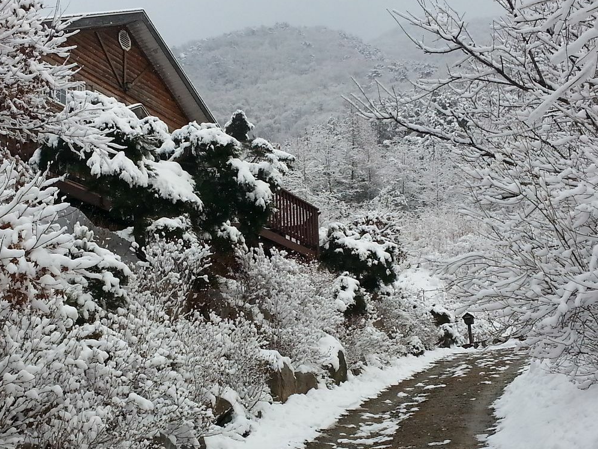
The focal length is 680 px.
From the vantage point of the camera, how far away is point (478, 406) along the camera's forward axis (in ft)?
46.1

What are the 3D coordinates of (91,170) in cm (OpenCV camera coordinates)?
(-344, -88, 1097)

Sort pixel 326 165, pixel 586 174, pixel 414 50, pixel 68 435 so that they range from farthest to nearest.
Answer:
pixel 326 165 → pixel 414 50 → pixel 68 435 → pixel 586 174

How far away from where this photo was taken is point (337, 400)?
49.1 feet

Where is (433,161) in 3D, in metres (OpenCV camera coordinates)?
(1.74, -0.81, 9.16)

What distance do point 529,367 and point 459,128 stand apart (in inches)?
398

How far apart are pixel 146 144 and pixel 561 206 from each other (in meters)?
7.80

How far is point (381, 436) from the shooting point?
38.5ft

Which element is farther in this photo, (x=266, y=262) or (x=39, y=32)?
(x=266, y=262)

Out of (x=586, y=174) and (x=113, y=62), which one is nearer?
(x=586, y=174)

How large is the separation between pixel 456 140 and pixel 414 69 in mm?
1807

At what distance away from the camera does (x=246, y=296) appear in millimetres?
14834

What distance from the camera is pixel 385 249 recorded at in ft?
73.2

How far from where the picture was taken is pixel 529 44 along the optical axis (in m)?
6.45

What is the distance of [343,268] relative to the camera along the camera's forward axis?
2128cm

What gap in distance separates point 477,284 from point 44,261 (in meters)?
4.06

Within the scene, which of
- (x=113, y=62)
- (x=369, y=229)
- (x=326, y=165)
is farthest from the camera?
(x=326, y=165)

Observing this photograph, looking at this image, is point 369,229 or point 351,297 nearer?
point 351,297

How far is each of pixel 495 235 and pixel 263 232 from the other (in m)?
10.6

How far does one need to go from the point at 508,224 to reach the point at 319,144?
47922 mm

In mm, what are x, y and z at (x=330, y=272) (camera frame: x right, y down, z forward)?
(927, 1463, 20493)

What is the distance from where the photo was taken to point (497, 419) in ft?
40.2

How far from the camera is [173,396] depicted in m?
7.44
